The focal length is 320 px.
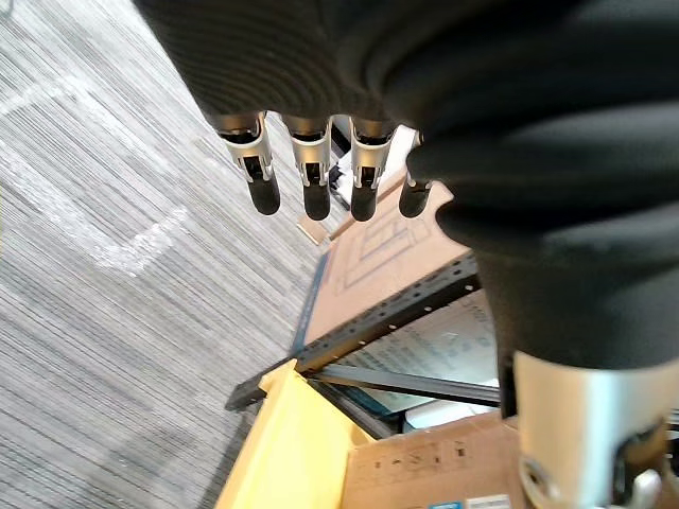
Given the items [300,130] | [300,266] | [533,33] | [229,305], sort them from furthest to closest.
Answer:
[300,266], [229,305], [300,130], [533,33]

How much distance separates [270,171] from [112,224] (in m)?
0.687

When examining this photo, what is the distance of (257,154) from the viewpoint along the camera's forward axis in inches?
4.97

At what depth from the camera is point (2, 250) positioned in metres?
0.503

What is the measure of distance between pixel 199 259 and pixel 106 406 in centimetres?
36.2

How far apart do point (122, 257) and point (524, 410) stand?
756mm

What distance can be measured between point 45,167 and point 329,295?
2.106ft

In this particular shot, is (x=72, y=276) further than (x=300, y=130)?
Yes

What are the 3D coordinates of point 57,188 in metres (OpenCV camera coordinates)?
(-0.560, -0.144, 0.618)

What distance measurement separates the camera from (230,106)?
0.079 m

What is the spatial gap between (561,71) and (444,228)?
3.2 centimetres

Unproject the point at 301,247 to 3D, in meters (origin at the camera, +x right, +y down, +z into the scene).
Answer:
(-0.160, -0.053, 1.085)

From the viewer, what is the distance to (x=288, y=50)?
0.198ft

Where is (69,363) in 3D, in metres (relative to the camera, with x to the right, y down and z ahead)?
(-0.430, 0.154, 0.493)

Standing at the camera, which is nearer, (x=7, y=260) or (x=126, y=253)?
(x=7, y=260)

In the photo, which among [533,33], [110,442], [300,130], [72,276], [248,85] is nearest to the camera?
[533,33]

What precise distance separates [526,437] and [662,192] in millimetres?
51

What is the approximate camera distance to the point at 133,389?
0.533 meters

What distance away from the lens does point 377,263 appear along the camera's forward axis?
766mm

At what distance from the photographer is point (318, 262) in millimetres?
1114

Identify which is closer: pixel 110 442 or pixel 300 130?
pixel 300 130

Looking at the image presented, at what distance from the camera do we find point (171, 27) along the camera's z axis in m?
0.059

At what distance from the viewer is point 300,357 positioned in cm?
54.6
